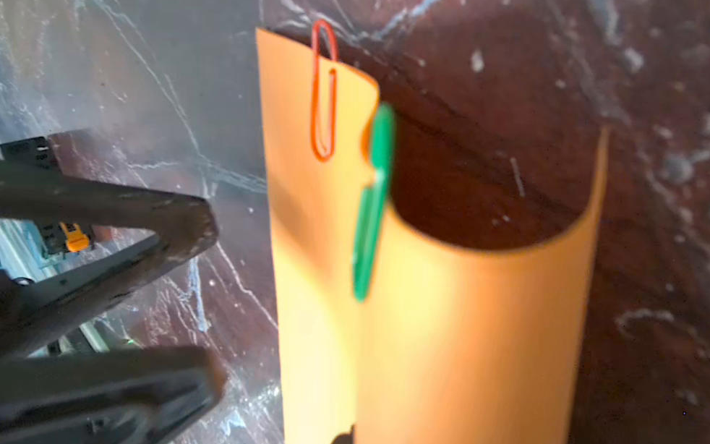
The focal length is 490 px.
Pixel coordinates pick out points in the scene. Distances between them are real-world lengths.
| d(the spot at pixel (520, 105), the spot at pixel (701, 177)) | 29 mm |
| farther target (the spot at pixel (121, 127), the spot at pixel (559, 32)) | the spot at pixel (121, 127) |
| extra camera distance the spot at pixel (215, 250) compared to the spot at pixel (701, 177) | 131 mm |
